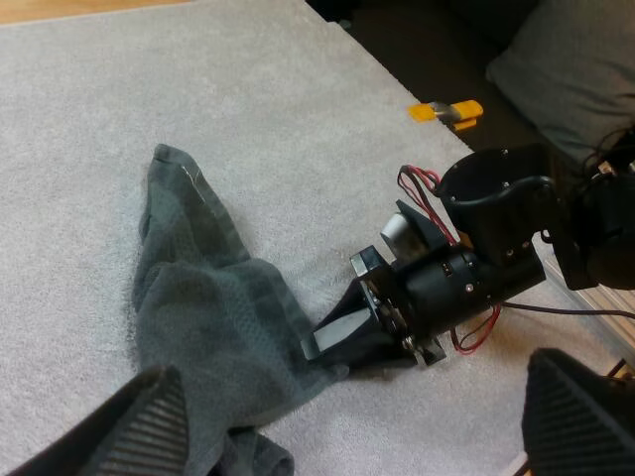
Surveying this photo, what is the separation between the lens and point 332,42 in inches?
32.41

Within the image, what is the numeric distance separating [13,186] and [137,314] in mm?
160

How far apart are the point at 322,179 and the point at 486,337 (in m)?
0.230

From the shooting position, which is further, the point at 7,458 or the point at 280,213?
the point at 280,213

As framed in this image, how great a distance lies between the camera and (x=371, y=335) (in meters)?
0.436

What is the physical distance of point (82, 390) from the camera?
1.377 feet

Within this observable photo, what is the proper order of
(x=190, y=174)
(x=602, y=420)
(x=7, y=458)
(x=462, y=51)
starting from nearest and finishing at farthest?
(x=602, y=420) → (x=7, y=458) → (x=190, y=174) → (x=462, y=51)

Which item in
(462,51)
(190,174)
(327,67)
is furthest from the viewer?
(462,51)

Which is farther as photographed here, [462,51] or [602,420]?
[462,51]

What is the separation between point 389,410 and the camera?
48.4 cm

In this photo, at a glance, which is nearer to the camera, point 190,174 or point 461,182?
point 461,182

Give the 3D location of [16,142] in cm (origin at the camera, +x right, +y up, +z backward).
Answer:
(-28.0, 9.5, -54.2)

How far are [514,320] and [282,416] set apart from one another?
0.865 ft

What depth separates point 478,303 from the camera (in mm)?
431

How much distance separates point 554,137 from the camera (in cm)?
128.8

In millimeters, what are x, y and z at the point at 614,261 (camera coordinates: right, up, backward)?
(187, -8, -402)

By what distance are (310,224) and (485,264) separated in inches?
8.32

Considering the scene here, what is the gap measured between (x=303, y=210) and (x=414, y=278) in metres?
0.198

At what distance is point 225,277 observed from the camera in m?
0.512

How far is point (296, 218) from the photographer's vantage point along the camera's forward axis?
59.0 cm

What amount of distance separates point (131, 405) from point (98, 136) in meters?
0.545

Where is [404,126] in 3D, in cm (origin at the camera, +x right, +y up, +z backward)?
(9.0, 15.0, -74.5)

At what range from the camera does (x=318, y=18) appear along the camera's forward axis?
857mm
